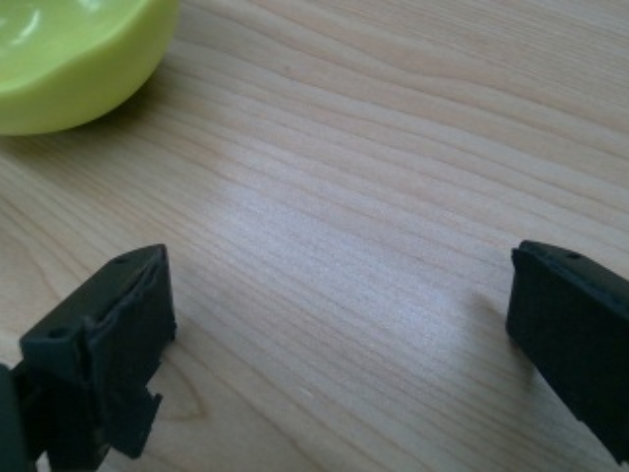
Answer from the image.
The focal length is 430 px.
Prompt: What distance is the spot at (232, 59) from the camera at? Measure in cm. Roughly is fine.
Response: Somewhere near 15 cm.

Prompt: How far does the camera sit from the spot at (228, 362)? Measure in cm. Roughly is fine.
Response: Its depth is about 10 cm.

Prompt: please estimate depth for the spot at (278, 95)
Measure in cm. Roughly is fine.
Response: Approximately 14 cm.

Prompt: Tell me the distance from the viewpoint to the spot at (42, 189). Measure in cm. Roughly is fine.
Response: It's 12 cm away.

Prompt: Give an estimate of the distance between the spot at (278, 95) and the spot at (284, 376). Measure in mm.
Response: ~88 mm

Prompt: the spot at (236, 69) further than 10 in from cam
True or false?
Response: False

